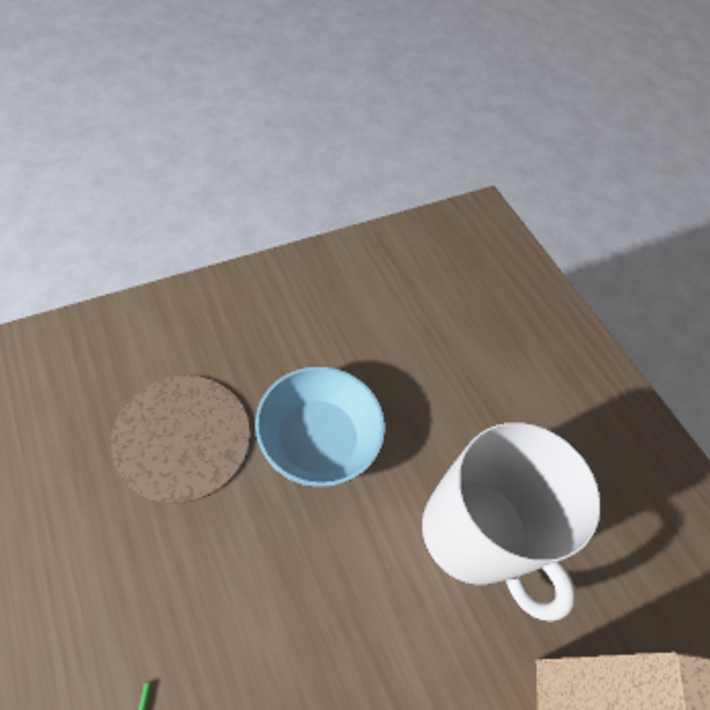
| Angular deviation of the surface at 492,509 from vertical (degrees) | 90 |
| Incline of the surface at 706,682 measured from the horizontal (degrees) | 0 |
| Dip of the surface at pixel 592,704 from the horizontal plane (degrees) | 90 |
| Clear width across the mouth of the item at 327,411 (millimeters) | 90 |
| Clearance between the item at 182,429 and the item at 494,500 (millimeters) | 140 |
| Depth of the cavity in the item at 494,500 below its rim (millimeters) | 100 |
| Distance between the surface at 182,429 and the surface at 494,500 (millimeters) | 244 |
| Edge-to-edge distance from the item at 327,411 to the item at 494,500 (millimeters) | 47 |
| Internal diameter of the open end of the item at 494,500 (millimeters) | 80 |
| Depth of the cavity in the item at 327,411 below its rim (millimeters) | 25 |
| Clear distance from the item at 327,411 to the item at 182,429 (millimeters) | 16 |
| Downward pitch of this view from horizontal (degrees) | 58 |
